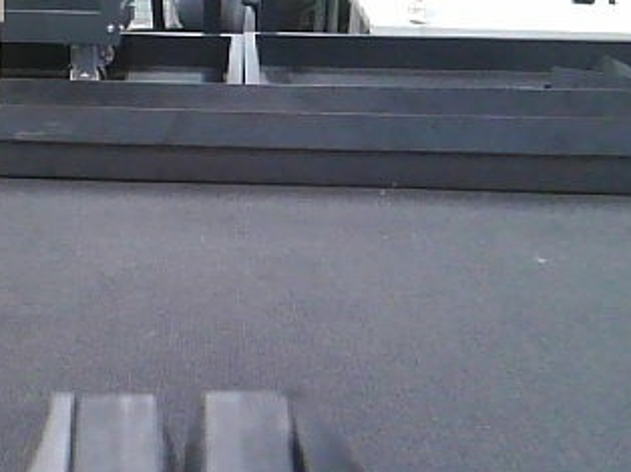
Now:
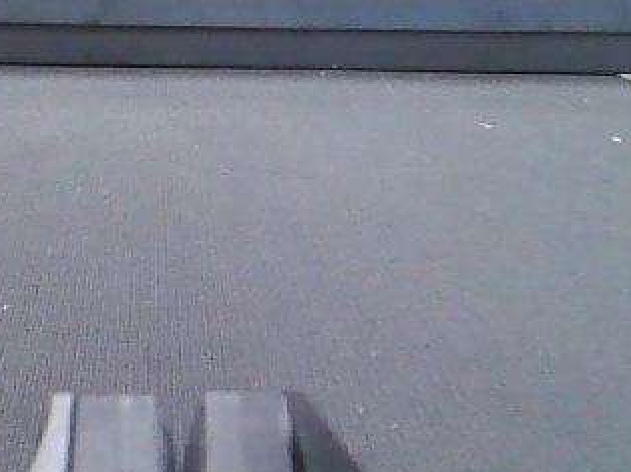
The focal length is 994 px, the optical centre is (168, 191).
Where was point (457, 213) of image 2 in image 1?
[507, 370]
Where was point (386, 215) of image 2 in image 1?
[439, 371]
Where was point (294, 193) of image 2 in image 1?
[352, 341]
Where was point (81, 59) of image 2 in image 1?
[154, 175]
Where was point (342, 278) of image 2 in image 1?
[395, 445]
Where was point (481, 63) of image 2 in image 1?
[539, 183]
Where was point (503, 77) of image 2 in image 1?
[560, 200]
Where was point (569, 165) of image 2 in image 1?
[619, 312]
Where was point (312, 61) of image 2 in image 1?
[373, 179]
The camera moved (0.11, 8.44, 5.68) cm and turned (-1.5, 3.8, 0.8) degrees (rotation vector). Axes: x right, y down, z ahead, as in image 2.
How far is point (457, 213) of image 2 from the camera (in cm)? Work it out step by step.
Match in image 1: (507, 370)
Lens distortion: small
Corrected for the turn = (507, 370) rotated by (1.5, -3.8, -0.8) degrees = (436, 336)
Disparity in y = 336 - 213 = 123 px
Pixels from centre = 336 - 191 = 145 px
Depth = (focal length * move down - pixels from centre * move ahead) / disparity = (994 * 8.44 - 145 * 5.68) / 123 = (8389.36 - 823.6) / 123 = 7565.76 / 123 = 61.5 cm
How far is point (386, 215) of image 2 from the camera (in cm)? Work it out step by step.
Match in image 1: (439, 371)
Lens distortion: small
Corrected for the turn = (439, 371) rotated by (1.5, -3.8, -0.8) degrees = (371, 338)
Disparity in y = 338 - 215 = 123 px
Pixels from centre = 338 - 191 = 147 px
Depth = (focal length * move down - pixels from centre * move ahead) / disparity = (994 * 8.44 - 147 * 5.68) / 123 = (8389.36 - 834.96) / 123 = 7554.4 / 123 = 61.4 cm
